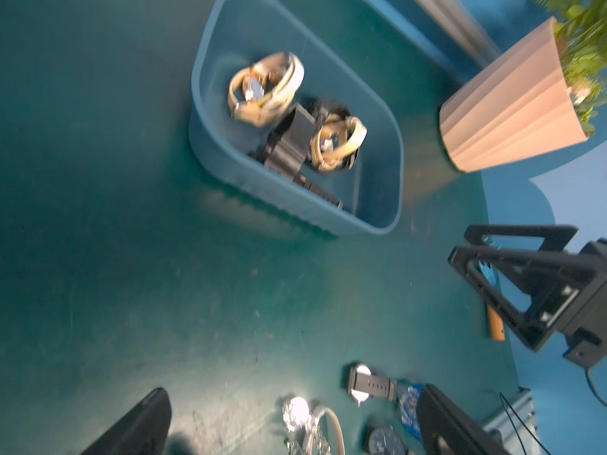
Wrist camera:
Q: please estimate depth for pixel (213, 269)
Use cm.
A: It's about 22.6 cm away.
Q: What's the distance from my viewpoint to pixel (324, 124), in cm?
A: Somewhere near 27.5 cm.
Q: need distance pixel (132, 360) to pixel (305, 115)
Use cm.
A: ~22.9 cm
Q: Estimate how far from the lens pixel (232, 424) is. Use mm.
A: Somewhere near 210 mm.
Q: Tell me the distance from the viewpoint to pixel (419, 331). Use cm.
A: Somewhere near 38.6 cm.
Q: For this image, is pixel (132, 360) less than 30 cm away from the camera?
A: yes
